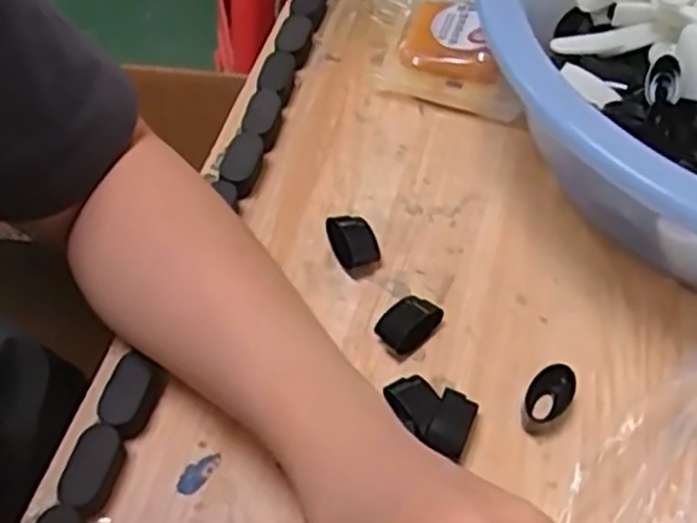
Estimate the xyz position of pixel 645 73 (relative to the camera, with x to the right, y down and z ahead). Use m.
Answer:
(0.190, -0.121, 0.496)

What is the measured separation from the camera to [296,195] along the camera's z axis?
46.4 centimetres

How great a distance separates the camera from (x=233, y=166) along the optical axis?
450 millimetres

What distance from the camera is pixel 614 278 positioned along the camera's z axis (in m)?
0.437

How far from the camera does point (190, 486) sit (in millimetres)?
356

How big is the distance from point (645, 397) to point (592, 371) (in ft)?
0.150

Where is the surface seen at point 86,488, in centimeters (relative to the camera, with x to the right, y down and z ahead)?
(-11.2, 9.7, 33.8)

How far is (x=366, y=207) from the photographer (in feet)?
1.500

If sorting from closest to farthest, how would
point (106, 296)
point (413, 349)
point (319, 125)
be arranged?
point (106, 296), point (413, 349), point (319, 125)

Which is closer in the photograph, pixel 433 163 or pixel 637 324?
pixel 637 324

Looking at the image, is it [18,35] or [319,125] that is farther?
[319,125]

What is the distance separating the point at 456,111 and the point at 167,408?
0.258 metres

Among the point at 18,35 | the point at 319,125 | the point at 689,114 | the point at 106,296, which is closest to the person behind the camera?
the point at 18,35

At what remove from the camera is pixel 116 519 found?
1.145ft

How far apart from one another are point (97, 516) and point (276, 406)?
12.3 centimetres

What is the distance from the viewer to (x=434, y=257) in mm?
434

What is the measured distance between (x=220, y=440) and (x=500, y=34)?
9.37 inches

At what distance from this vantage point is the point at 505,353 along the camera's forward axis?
0.401m

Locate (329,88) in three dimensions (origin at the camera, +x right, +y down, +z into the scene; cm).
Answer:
(-1.3, -11.4, 51.6)

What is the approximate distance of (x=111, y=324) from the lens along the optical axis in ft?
1.150

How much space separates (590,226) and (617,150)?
11.9cm

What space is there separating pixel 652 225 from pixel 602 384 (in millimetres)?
84
